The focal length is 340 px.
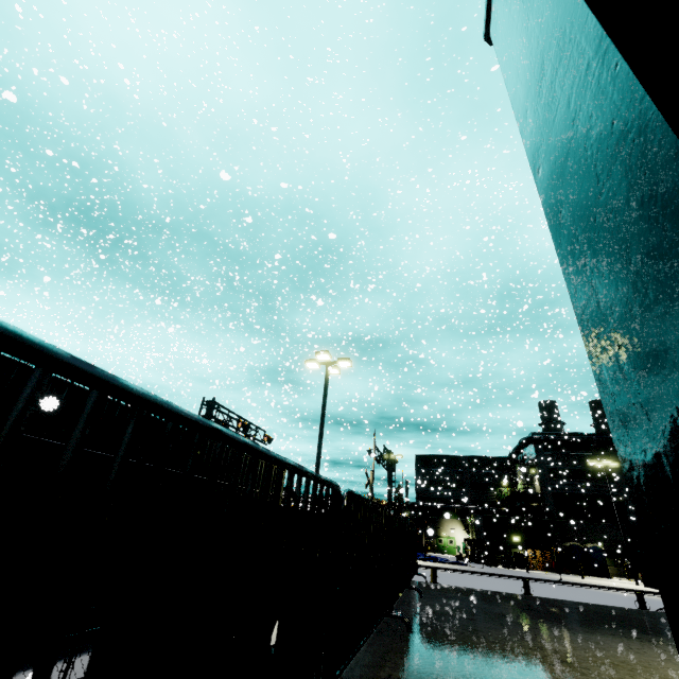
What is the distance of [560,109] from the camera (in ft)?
5.61

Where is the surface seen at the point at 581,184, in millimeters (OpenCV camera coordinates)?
(1092, -700, 1529)

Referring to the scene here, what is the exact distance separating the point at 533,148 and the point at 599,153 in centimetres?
97

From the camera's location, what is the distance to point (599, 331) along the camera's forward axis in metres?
1.45

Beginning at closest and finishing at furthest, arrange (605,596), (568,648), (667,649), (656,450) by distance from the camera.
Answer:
(656,450) → (568,648) → (667,649) → (605,596)

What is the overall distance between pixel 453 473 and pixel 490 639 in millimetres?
61814

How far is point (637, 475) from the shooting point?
48.8 inches

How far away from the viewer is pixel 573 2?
1501 millimetres

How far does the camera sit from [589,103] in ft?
4.65

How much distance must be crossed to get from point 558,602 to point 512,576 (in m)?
28.0

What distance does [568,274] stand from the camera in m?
1.75

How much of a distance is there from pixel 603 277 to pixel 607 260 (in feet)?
0.25

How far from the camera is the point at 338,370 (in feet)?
60.8

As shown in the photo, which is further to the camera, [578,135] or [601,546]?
[601,546]

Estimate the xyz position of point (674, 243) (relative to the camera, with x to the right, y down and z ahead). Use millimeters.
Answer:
(964, -277, 978)

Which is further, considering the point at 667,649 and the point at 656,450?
the point at 667,649

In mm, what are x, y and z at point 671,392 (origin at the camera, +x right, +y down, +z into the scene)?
(1006, 159, 1030)

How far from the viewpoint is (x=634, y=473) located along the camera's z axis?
4.11 ft

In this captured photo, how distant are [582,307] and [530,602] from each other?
5922 millimetres

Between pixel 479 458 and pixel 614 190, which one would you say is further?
pixel 479 458

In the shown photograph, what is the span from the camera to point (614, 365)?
1346 mm

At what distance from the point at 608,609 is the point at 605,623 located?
4.90ft

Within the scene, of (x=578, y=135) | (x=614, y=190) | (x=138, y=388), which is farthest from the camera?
(x=578, y=135)
